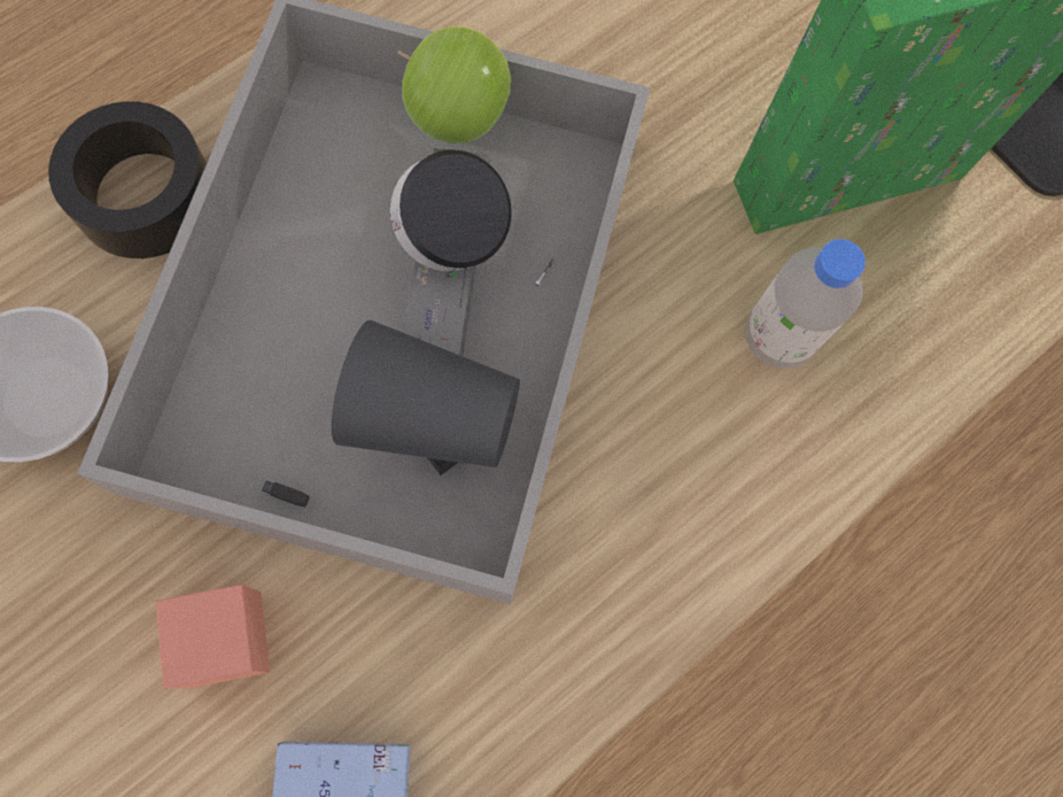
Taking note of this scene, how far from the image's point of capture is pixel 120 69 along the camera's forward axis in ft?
5.118

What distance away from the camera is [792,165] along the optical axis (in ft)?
2.291

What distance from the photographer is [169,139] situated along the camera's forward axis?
2.449 feet

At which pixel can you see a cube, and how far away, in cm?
(212, 637), 63.4 cm

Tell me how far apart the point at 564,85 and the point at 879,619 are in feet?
3.092

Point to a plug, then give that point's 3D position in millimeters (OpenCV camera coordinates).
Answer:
[286,493], at (-179, 70, 709)

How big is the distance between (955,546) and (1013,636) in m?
0.143

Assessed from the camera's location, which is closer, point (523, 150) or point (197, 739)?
point (197, 739)

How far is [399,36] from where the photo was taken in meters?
0.757

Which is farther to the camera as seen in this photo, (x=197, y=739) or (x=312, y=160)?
(x=312, y=160)

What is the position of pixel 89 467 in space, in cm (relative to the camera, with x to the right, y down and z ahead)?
(-29.4, 4.6, 64.4)

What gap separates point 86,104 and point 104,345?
0.976 meters

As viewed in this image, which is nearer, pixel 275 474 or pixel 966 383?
pixel 275 474

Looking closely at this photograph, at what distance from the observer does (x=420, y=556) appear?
0.637 m

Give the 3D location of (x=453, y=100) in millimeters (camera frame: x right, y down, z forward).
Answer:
(-56, -213, 692)

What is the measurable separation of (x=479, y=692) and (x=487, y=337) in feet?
0.875

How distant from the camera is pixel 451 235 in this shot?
2.277ft

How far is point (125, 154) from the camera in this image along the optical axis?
0.788 metres

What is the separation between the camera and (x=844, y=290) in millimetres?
656
